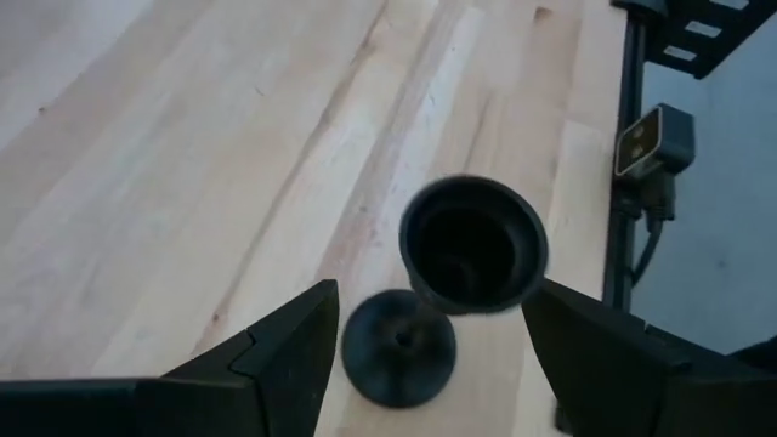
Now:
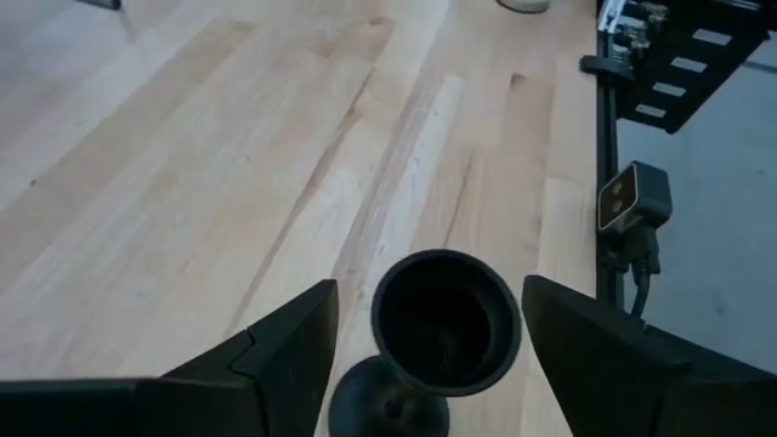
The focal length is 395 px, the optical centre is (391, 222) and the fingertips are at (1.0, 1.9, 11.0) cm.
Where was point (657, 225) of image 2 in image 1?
[677, 171]
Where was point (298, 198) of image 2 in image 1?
[310, 134]
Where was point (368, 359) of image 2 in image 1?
[378, 296]
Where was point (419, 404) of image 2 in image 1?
[428, 335]
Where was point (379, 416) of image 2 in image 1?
[390, 346]
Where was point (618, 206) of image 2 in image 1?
[638, 152]
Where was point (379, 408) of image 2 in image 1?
[390, 338]
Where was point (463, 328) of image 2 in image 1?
[485, 255]
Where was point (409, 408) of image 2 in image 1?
[419, 339]
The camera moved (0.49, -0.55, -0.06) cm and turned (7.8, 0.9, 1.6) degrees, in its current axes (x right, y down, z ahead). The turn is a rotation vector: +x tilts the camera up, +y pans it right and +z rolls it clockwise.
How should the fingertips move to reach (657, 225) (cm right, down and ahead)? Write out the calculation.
Match in image 1: (677, 171)
Lens distortion: small
With the camera's turn undone = (677, 171) rotated by (-7.8, -0.9, -1.6) degrees = (664, 218)
Disparity in x = 664 - 657 = 7 px, too small to triangulate
Depth by eye ≈ 27.4 cm
Right of the camera ≈ 18.7 cm
Down from the camera ≈ 0.2 cm
From the fingertips = (right, down, depth) - fingertips = (18.7, 0.2, 27.4) - (1.0, 1.9, 11.0) = (17.7, -1.7, 16.4) cm
Is that point where the fingertips would close? no
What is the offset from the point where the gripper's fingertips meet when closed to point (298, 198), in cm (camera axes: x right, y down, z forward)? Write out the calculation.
Match in image 1: (310, 134)
Lens distortion: small
With the camera's turn undone = (310, 134) rotated by (-7.8, -0.9, -1.6) degrees = (304, 191)
Disparity in y = 191 - 198 = -7 px, too small to triangulate
Depth by eye ≈ 30.6 cm
Right of the camera = (x - centre x) × depth / focal length = (298 - 391) × 30.6 / 395 = -7.2 cm
Down from the camera = (y - centre y) × depth / focal length = (198 - 222) × 30.6 / 395 = -1.9 cm
From the fingertips = (right, down, depth) - fingertips = (-7.2, -1.9, 30.6) - (1.0, 1.9, 11.0) = (-8.2, -3.8, 19.6) cm
Is that point where the fingertips would close? no
